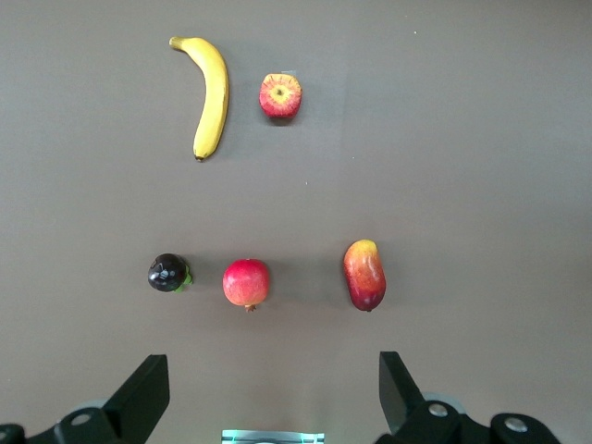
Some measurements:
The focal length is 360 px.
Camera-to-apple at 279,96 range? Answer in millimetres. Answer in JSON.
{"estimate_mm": 525}
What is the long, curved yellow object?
It is a banana.
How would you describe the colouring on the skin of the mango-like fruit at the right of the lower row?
Red blending into yellow-orange
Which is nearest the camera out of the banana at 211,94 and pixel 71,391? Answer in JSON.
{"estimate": "banana at 211,94"}
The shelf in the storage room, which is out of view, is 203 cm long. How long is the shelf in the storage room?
The shelf in the storage room is 203 cm long.
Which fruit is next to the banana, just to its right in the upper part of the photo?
Apple
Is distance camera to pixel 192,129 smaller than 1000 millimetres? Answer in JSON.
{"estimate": true}
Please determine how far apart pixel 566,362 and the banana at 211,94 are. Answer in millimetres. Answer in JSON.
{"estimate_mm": 800}
